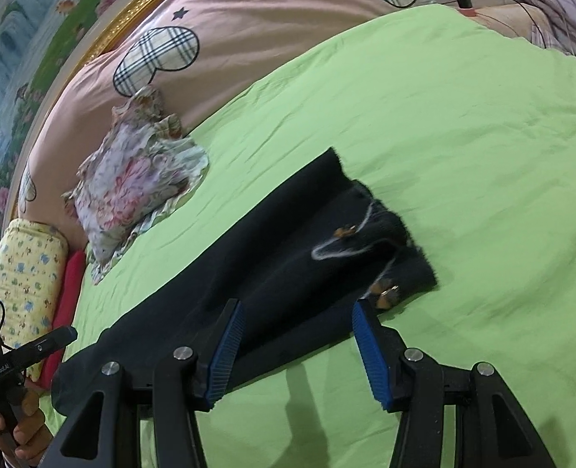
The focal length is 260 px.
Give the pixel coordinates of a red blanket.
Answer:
(70,289)

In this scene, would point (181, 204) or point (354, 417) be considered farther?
point (181, 204)

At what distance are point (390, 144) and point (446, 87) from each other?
0.366 feet

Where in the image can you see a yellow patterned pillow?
(24, 271)

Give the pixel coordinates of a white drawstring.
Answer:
(337, 253)

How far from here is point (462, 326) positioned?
0.331 ft

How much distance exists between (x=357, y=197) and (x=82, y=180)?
0.660m

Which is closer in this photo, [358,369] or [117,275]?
[358,369]

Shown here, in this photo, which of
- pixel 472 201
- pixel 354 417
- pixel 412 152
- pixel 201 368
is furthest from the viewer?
pixel 412 152

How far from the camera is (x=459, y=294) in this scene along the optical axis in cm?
11.1

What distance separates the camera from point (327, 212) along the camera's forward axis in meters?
0.182

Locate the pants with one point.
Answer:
(284,255)

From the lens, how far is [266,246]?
0.186 m

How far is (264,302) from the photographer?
0.154 m

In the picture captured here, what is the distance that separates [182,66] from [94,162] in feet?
0.958

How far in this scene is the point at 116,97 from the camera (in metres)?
0.414

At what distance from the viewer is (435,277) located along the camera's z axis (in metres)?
0.121

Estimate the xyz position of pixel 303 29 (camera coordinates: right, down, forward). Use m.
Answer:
(0.026, -0.427, 0.409)

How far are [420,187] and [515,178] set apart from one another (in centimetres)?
7.5

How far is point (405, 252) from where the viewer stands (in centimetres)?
13.7

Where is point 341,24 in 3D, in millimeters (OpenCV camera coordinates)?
(107, -446, 401)
